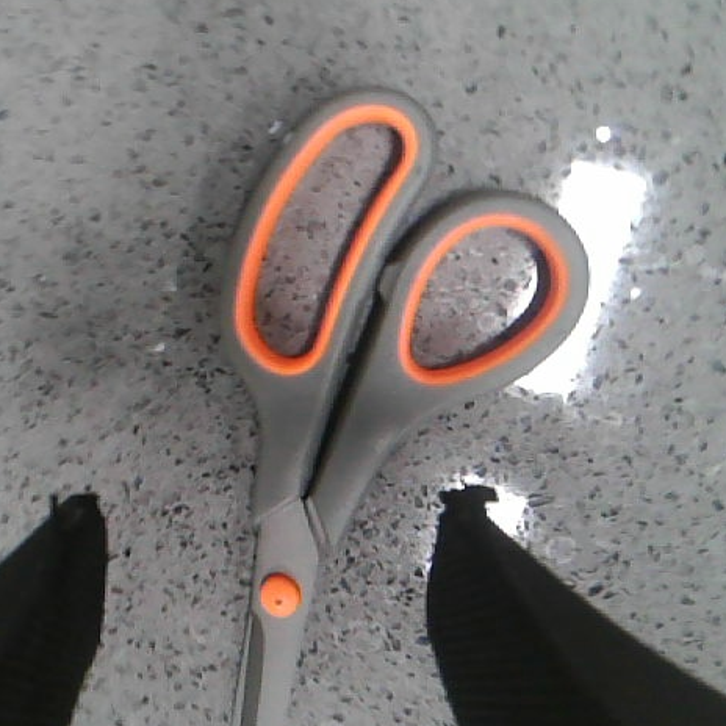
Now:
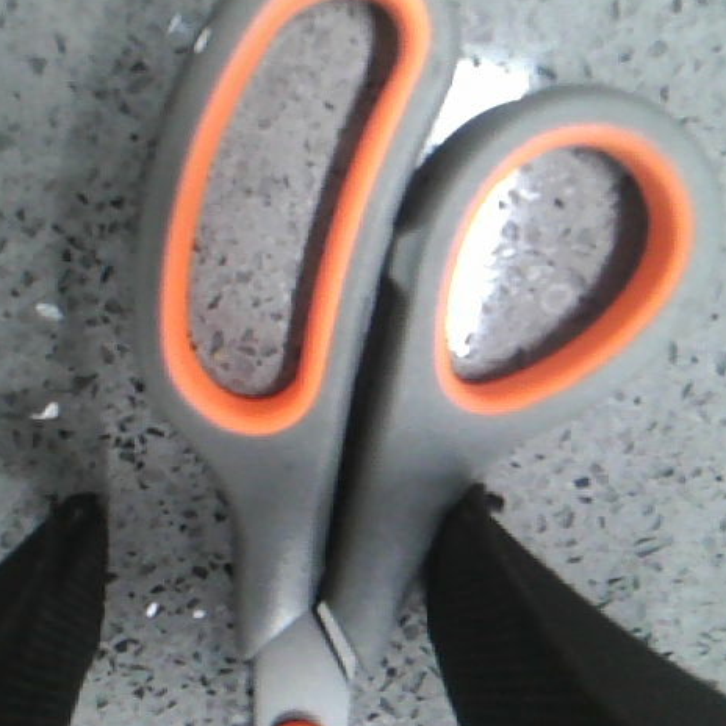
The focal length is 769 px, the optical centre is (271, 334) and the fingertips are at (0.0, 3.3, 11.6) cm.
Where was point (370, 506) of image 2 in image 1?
[347, 433]
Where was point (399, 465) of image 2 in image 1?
[370, 409]
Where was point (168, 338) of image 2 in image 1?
[238, 307]
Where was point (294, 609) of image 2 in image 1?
[290, 497]
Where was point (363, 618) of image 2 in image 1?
[334, 511]
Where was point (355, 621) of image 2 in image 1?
[329, 512]
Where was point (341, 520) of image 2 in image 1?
[328, 441]
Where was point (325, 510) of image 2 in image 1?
[319, 433]
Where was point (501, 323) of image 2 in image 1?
[449, 332]
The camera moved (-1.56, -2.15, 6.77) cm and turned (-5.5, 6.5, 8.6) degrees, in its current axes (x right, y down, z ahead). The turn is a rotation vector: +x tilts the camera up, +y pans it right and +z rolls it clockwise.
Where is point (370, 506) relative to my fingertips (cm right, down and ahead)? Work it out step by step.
In image 1: (347, 433)
Lens distortion: small
Without the rotation = (347, 433) rotated by (5.5, -6.5, -8.6) degrees = (268, 353)
Shift in y = 353 − 506 = -153 px
Pixels from centre = 353 − 334 = 19 px
Depth = (focal length × move down − pixels from centre × move ahead) ÷ shift = (769 × (-2.15) − 19 × 6.77) ÷ (-153) = (-1653.35 − 128.63) ÷ (-153) = -1781.98 ÷ (-153) = 11.6 cm
Right of the camera = (x − centre x) × depth ÷ focal length = (370 − 271) × 11.6 ÷ 769 = 1.5 cm
Down from the camera = (y − centre y) × depth ÷ focal length = (506 − 334) × 11.6 ÷ 769 = 2.6 cm
Offset = (right, down, depth) − fingertips = (1.5, 2.6, 11.6) − (0.0, 3.3, 11.6) = (1.5, -0.7, 0.0) cm
If I closed now, would that point be between the fingertips? yes
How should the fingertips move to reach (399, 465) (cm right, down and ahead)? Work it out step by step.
In image 1: (370, 409)
Lens distortion: small
Without the rotation = (370, 409) rotated by (5.5, -6.5, -8.6) degrees = (287, 326)
Shift in y = 326 − 465 = -139 px
Pixels from centre = 326 − 334 = -8 px
Depth = (focal length × move down − pixels from centre × move ahead) ÷ shift = (769 × (-2.15) − (-8) × 6.77) ÷ (-139) = (-1653.35 − (-54.16)) ÷ (-139) = -1599.19 ÷ (-139) = 11.5 cm
Right of the camera = (x − centre x) × depth ÷ focal length = (399 − 271) × 11.5 ÷ 769 = 1.9 cm
Down from the camera = (y − centre y) × depth ÷ focal length = (465 − 334) × 11.5 ÷ 769 = 2.0 cm
Offset = (right, down, depth) − fingertips = (1.9, 2.0, 11.5) − (0.0, 3.3, 11.6) = (1.9, -1.3, -0.1) cm
If I closed now, would that point be between the fingertips? maybe
